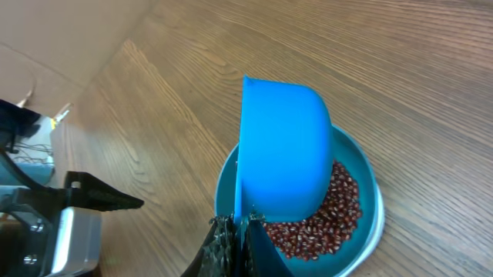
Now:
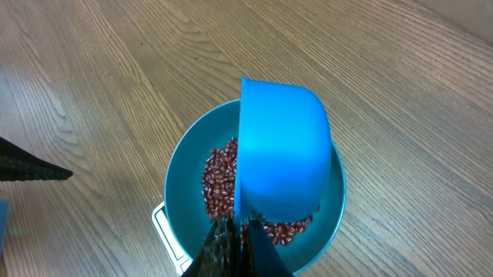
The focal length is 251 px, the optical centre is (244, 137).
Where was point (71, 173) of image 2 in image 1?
[142, 202]
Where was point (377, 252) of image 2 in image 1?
[442, 259]
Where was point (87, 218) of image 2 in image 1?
[161, 245]
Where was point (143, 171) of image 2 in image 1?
[202, 200]
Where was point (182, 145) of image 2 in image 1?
[226, 168]
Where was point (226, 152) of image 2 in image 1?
hidden
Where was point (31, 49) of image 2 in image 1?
[112, 113]
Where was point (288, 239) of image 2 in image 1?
[335, 248]
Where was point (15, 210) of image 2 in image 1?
[109, 243]
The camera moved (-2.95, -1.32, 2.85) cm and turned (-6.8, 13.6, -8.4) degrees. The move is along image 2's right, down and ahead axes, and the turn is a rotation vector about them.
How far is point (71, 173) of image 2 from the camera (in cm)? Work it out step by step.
In image 1: (142, 202)
Lens distortion: small
With the camera's turn undone = (142, 202) rotated by (6.8, -13.6, 8.4) degrees = (59, 156)
Parallax in y = 156 − 173 = -17 px
Pixels from centre = 156 − 137 = 19 px
Depth = (focal length × move down − pixels from centre × move ahead) / parallax = (251 × (-1.32) − 19 × 2.85) / (-17) = (-331.32 − 54.15) / (-17) = -385.47 / (-17) = 22.7 cm
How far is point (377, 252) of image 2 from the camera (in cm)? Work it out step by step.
In image 1: (442, 259)
Lens distortion: small
With the camera's turn undone = (442, 259) rotated by (6.8, -13.6, 8.4) degrees = (339, 230)
Parallax in x = 339 − 377 = -38 px
Pixels from centre = 339 − 244 = 95 px
Depth = (focal length × move right − pixels from centre × move ahead) / parallax = (251 × (-2.95) − 95 × 2.85) / (-38) = (-740.45 − 270.75) / (-38) = -1011.2 / (-38) = 26.6 cm
